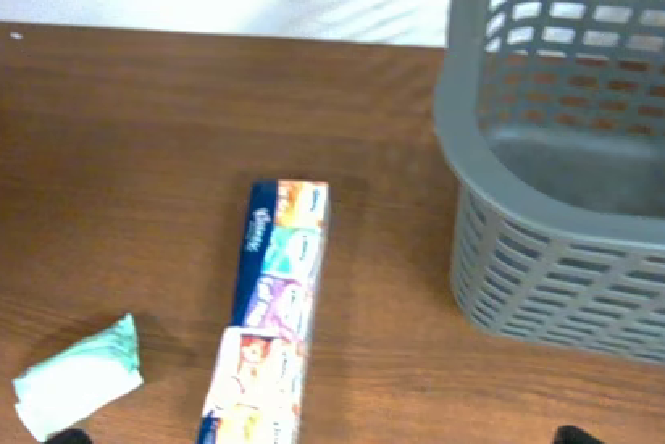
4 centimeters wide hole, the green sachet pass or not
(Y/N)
N
